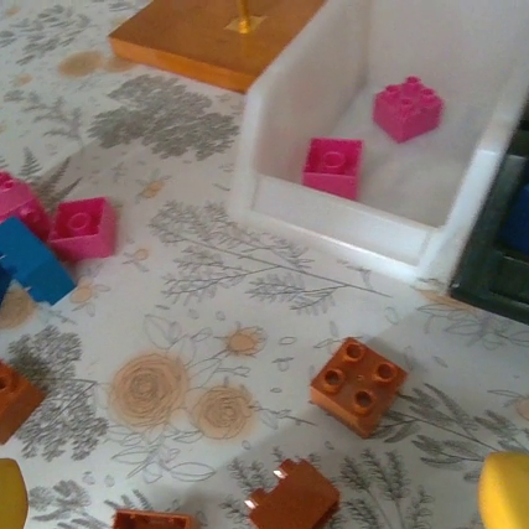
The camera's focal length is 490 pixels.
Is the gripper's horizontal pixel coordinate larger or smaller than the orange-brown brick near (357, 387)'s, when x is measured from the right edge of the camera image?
Larger.

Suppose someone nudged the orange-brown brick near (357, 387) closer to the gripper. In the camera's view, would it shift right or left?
Left.

